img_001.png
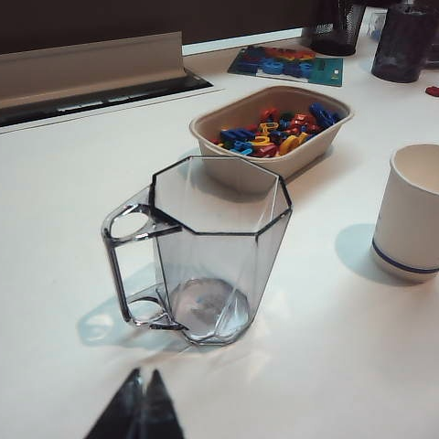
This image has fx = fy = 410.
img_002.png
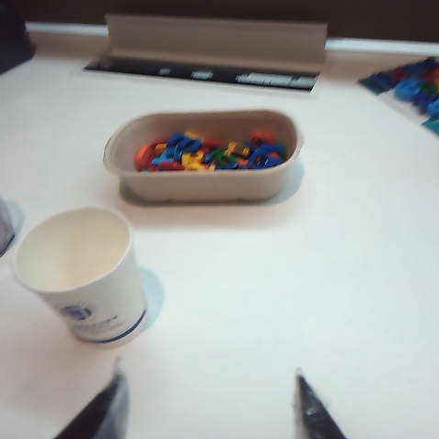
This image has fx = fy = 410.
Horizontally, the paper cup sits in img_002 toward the left.
